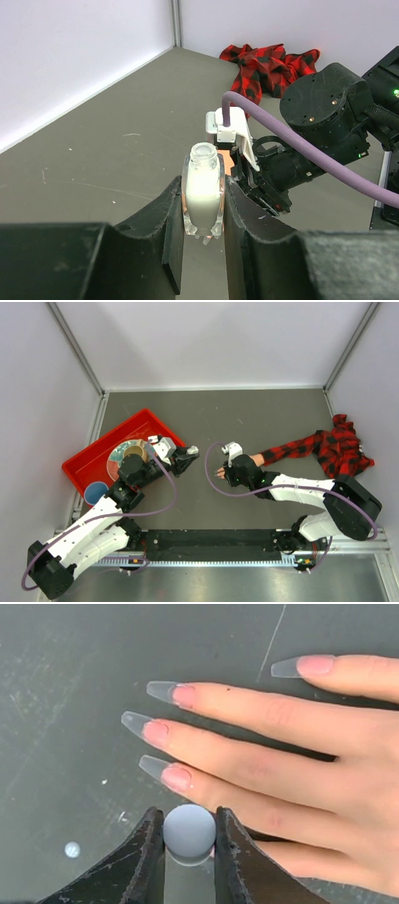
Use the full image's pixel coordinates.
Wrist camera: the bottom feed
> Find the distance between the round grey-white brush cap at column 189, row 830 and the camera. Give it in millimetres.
Roughly 127 millimetres from the viewpoint.
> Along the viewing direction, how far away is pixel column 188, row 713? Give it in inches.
The camera is 7.5 inches from pixel column 188, row 713.
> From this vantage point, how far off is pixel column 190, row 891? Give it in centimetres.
That's 18.9 centimetres.
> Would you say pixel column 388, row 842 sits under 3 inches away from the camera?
no
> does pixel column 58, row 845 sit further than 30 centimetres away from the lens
no
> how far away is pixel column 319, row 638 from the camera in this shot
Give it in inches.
Close to 7.4 inches.
